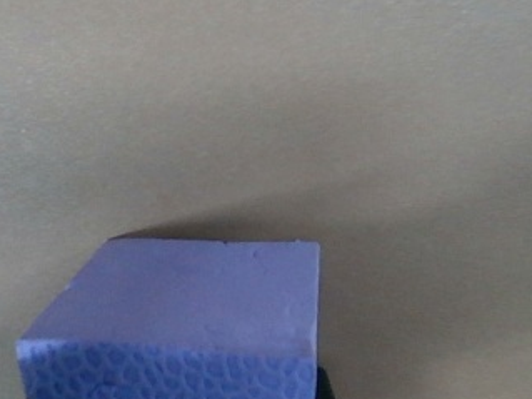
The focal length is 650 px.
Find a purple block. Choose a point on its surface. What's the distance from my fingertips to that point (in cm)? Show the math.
Where the fingertips would meet: at (185, 394), depth ≈ 16.4 cm
Purple block: at (169, 366), depth ≈ 11.5 cm
Ahead = object depth - fingertip depth = 11.5 - 16.4 = -4.9 cm
Right of the fingertips ≈ 0.0 cm
Down from the fingertips ≈ -2.3 cm
Total distance = √(ahead² + right² + down²) = √((-4.9)² + 0.0² + (-2.3)²) = 5.4 cm
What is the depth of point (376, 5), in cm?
16.3
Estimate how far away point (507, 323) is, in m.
0.176
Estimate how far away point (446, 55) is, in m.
0.163
